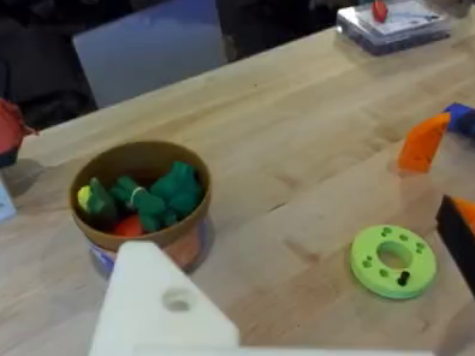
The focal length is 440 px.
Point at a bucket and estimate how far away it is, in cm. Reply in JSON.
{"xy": [141, 160], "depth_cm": 48.8}
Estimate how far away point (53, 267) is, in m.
0.481
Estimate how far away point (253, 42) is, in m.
2.579
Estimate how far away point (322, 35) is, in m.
0.861
